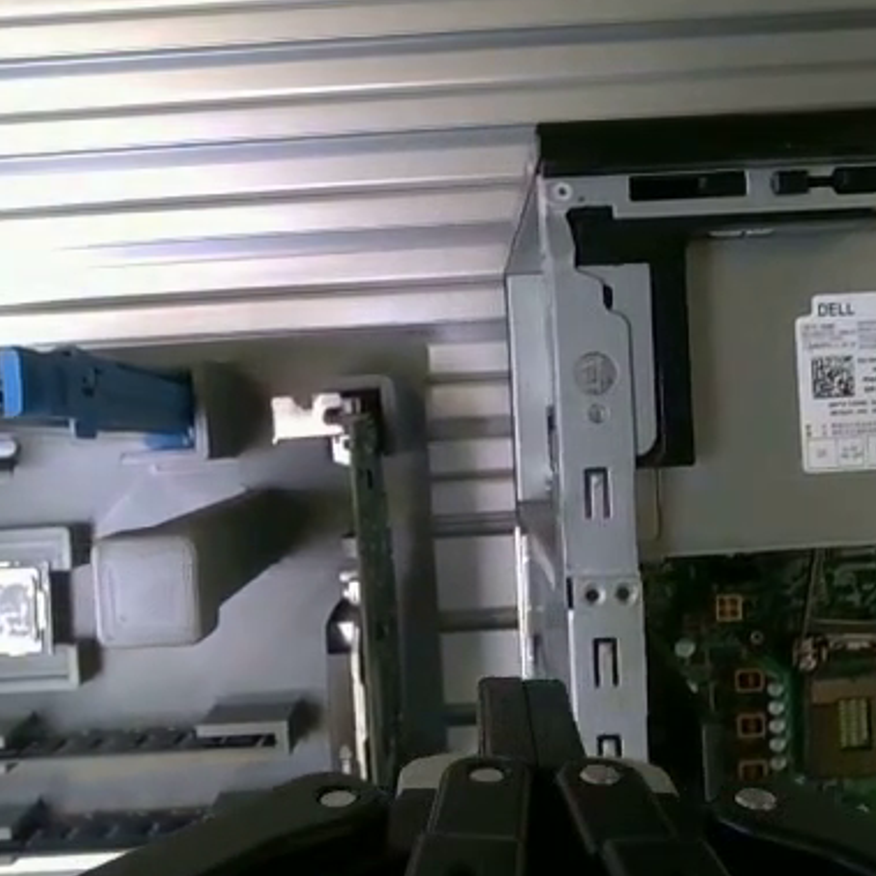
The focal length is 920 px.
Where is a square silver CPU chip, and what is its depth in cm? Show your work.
Pixel: (3, 599)
Edge pixels: (5, 565), (5, 655)
Apparent span = 655 - 565 = 90 px
Physical span ≈ 3.6 cm
Distance = focal length × physical span / apparent span = 920 × 3.6 / 90 = 36.8 cm
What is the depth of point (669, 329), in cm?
20.5
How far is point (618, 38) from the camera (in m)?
0.37
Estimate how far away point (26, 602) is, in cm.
35.9
